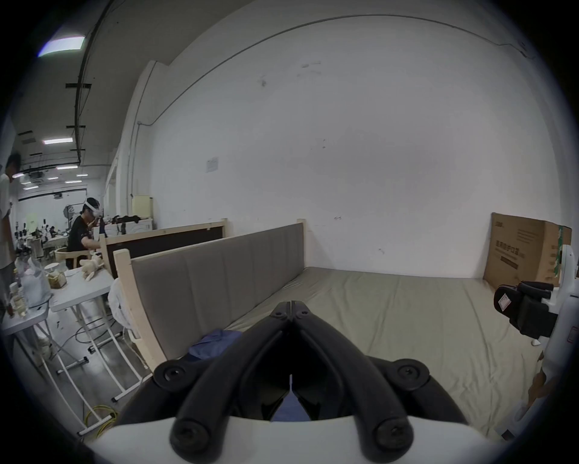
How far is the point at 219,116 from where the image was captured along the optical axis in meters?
1.619

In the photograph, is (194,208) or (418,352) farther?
(194,208)

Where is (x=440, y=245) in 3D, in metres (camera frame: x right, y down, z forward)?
(1.046, 0.090, 0.888)

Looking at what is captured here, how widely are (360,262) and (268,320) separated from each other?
1.225 m

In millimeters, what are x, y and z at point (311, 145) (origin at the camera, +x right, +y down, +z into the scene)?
(165, -683, 1223)

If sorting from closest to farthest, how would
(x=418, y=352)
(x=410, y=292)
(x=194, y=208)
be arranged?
1. (x=418, y=352)
2. (x=410, y=292)
3. (x=194, y=208)

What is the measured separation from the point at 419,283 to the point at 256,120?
6.197 ft

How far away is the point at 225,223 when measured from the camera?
1646 millimetres

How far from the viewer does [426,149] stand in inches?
33.21

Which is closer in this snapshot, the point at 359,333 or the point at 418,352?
the point at 418,352

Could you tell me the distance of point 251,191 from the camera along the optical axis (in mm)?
1531

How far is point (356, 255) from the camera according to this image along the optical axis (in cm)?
118.6

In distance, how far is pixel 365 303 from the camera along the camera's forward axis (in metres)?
0.750

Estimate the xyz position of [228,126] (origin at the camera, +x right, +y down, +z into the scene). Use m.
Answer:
(-0.671, -1.162, 1.571)

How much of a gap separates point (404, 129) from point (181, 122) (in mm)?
2961

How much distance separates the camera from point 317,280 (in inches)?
42.42

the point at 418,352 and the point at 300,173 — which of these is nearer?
the point at 418,352

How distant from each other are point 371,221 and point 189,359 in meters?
1.246

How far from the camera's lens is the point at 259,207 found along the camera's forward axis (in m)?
1.510

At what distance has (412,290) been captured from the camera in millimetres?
797

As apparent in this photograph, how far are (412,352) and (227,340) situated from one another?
645mm

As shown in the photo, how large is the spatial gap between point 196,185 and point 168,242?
106.6 centimetres

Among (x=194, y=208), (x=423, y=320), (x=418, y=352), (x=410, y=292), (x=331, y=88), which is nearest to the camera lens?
(x=418, y=352)
